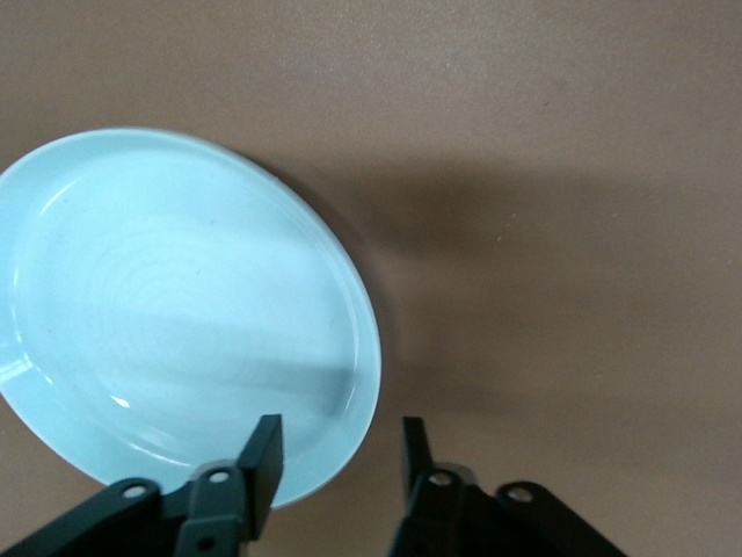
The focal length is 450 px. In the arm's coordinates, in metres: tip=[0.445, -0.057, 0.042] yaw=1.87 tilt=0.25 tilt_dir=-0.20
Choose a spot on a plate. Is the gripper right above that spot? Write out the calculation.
Plate: at (181, 302)
Spot straight below the gripper: (358, 388)
Gap right in the image ≈ -0.081 m
Gap up in the image ≈ 0.035 m
Image right, in the arm's axes = (cos(yaw), sin(yaw)) = (cos(1.87), sin(1.87)) = (-0.295, 0.956)
Image up, in the arm's axes = (-sin(yaw), cos(yaw)) = (-0.956, -0.295)
Move = gap right × image right + gap up × image up = -0.081 × (-0.295, 0.956) + 0.035 × (-0.956, -0.295) = (-0.010, -0.088) m
Goal = tip + move = (0.445, -0.057) + (-0.010, -0.088) = (0.435, -0.145) m
Length of the move = √((-0.010)² + (-0.088)²) = 0.089 m
Lined up (within 0.02 m)? 0.089 ≥ 0.02, so no
